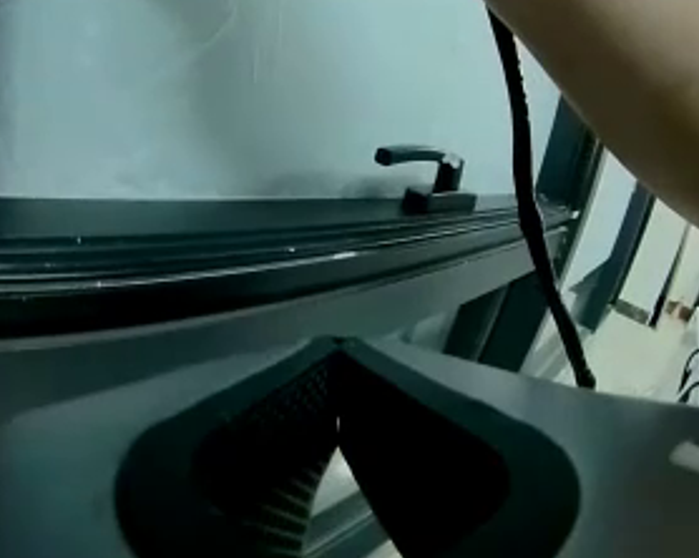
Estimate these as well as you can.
Q1. Are the camera and point (227, 267) separated by more than 0.4 m?
A1. Nope

Q2. More than 0.07 m between the camera and point (94, 26)?
A2. Yep

Q3. how far is it point (132, 76) to point (38, 139)
A3. 0.07 m

Q4. Is the gap between the camera and point (132, 76) smaller than 0.083 m?
A4. Nope

Q5. Which of these is closer to the viewer: point (197, 182) or point (38, 139)?
A5. Point (38, 139)

